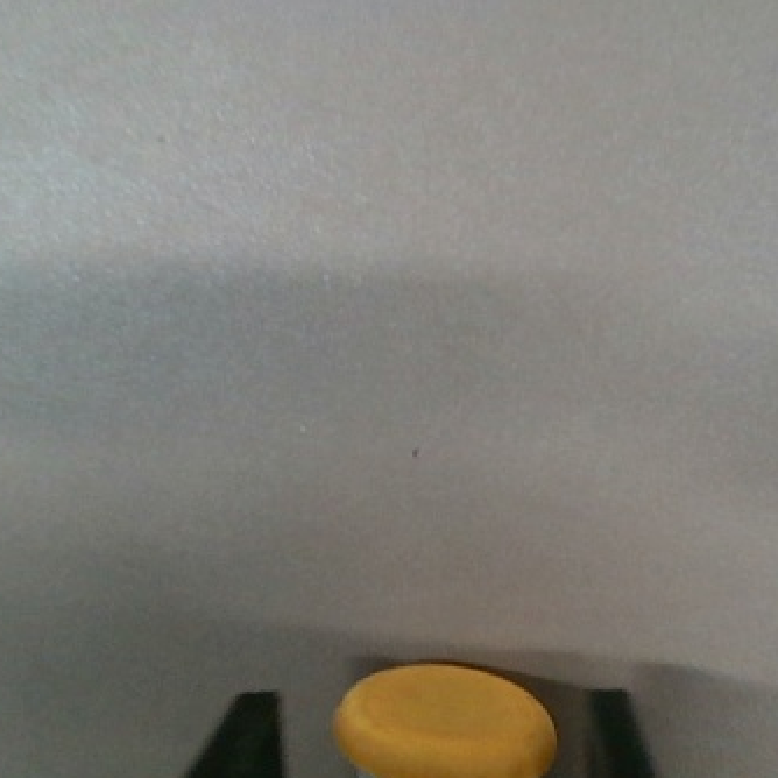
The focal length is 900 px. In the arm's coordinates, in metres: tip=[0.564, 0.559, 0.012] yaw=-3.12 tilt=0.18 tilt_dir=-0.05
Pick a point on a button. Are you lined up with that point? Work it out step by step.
Button: pixel (441, 753)
Going straight down, the gripper lands at: (433, 732)
Offset right in the image ≈ 0.006 m
Offset up in the image ≈ 0.008 m (measured parallel to the ground, though from here the point appears below the landing spot)
Image right, in the arm's axes = (cos(yaw), sin(yaw)) = (cos(-3.12), sin(-3.12)) = (-1.000, -0.022)
Image up, in the arm's axes = (-sin(yaw), cos(yaw)) = (0.022, -1.000)
Move = offset right × image right + offset up × image up = 0.006 × (-1.000, -0.022) + 0.008 × (0.022, -1.000) = (-0.006, -0.008) m
Target = tip + move = (0.564, 0.559) + (-0.006, -0.008) = (0.558, 0.551) m
Distance to move = √((-0.006)² + (-0.008)²) = 0.010 m
Lined up (within 0.02 m)? 0.010 < 0.02, so yes
